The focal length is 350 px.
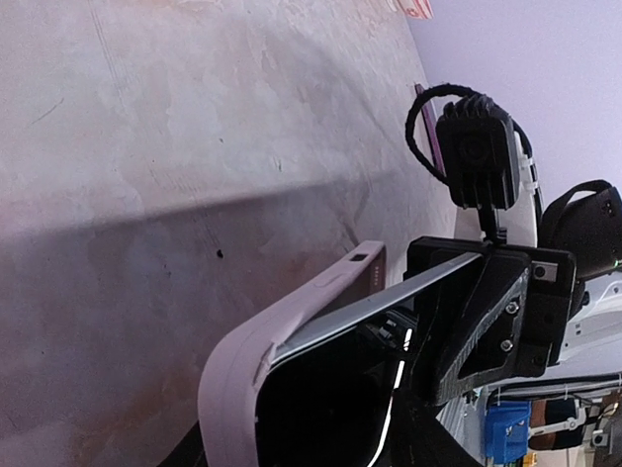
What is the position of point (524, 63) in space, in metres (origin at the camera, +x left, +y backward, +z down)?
(-0.435, -0.562, -0.346)

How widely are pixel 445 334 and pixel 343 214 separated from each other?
0.103 metres

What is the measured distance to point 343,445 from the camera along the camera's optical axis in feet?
0.301

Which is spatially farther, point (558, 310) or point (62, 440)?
point (558, 310)

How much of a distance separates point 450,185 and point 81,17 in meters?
0.172

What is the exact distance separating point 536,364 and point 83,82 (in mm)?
233

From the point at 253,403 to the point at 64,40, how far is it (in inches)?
4.42

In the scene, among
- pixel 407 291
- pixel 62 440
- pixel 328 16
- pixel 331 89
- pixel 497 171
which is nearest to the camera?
pixel 62 440

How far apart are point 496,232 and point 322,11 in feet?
0.690

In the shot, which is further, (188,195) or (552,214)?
(552,214)

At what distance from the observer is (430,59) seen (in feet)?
2.166

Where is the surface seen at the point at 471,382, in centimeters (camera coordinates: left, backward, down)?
(-7.0, -13.2, 6.5)

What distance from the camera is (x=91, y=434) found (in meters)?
0.070

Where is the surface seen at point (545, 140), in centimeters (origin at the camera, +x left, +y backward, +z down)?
(-47.3, -57.9, -18.7)

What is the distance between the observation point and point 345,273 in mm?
111

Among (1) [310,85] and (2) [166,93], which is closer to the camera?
(2) [166,93]

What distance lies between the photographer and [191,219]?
114 mm

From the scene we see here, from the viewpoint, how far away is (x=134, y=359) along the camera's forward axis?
0.087 meters

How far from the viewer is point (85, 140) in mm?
83

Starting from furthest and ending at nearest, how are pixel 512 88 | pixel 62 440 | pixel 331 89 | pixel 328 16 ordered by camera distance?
pixel 512 88
pixel 328 16
pixel 331 89
pixel 62 440

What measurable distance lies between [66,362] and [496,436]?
0.912 m

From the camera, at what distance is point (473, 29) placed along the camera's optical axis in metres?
0.596

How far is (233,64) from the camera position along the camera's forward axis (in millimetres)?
144
